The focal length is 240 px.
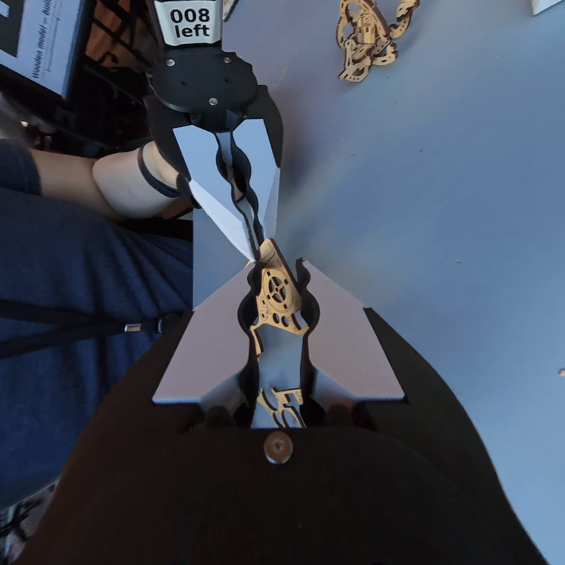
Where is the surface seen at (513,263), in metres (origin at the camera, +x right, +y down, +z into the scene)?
(0.134, -0.011, 0.137)

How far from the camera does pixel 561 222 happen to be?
12.7cm

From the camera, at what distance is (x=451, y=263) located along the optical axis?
15.4 centimetres

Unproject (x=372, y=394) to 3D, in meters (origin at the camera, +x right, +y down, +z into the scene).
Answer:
(0.024, 0.030, 0.064)

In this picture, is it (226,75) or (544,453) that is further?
(226,75)

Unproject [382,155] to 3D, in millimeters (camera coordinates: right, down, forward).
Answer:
(78, -98, 184)

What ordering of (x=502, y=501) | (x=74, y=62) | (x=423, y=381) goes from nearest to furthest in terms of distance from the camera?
(x=502, y=501) < (x=423, y=381) < (x=74, y=62)

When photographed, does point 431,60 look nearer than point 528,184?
No

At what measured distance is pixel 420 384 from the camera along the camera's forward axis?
0.07 metres

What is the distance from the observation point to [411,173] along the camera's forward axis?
0.563 feet

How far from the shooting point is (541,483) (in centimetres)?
12.4

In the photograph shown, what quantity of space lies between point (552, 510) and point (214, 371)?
0.619 feet

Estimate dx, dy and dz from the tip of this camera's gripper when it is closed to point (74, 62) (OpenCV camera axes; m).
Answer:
(-0.465, -0.480, 0.378)

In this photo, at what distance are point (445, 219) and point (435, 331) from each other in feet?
0.24

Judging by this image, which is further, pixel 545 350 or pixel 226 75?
pixel 226 75

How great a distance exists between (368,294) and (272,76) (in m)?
0.26

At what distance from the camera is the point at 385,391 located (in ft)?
0.21

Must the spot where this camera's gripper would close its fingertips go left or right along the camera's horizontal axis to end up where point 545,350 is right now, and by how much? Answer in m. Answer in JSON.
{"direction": "right", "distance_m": 0.142}

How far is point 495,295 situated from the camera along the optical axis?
140 mm

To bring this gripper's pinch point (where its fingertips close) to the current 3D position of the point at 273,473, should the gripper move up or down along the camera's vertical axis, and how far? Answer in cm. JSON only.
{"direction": "down", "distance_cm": 5.1}

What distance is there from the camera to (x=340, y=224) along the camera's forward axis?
0.20m

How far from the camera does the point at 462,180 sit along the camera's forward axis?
0.15 metres

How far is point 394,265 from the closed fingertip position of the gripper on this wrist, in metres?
0.09

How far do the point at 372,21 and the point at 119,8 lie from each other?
10.522 ft

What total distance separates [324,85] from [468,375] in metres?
0.26

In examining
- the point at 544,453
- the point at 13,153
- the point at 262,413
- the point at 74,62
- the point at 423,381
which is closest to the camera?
the point at 423,381

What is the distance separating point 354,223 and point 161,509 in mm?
192
